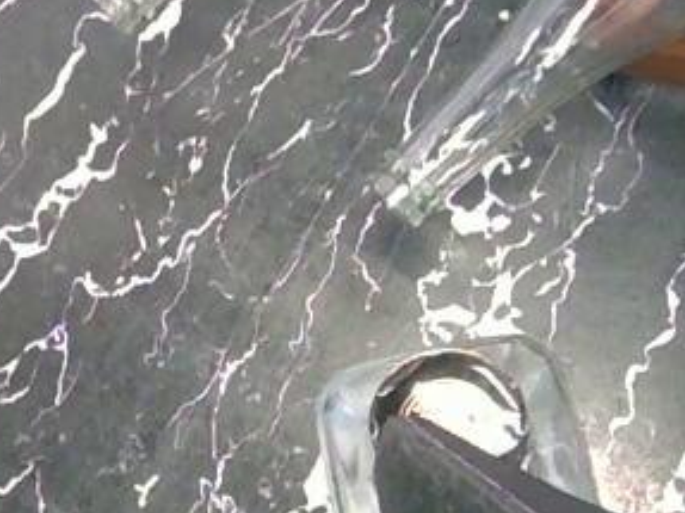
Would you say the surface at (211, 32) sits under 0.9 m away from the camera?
yes
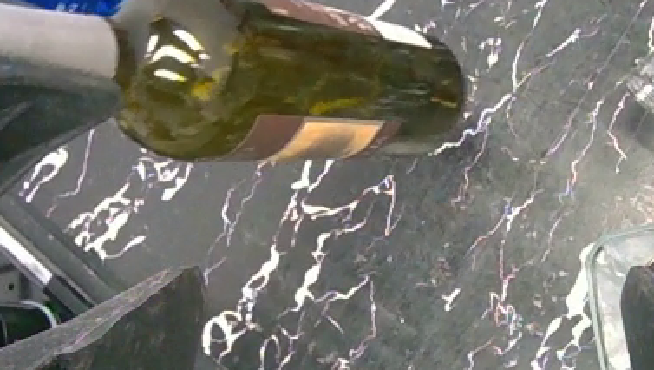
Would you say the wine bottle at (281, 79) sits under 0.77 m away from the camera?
yes
